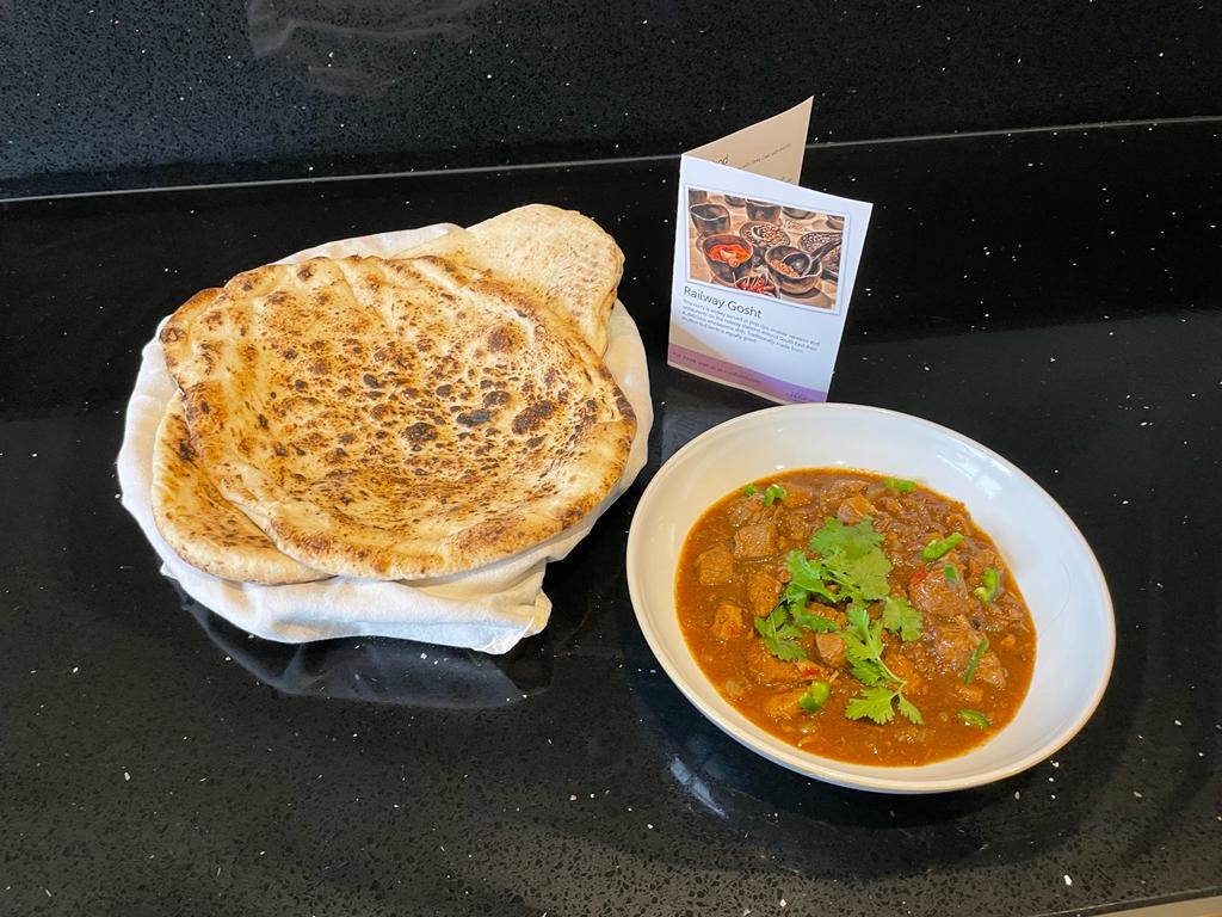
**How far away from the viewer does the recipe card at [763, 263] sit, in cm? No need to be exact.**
74

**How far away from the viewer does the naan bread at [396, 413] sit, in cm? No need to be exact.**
78

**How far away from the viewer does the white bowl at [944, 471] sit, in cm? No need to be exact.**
75

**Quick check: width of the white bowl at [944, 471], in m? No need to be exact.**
0.24

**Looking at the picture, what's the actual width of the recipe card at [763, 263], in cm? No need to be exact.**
10

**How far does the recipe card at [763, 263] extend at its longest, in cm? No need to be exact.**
14

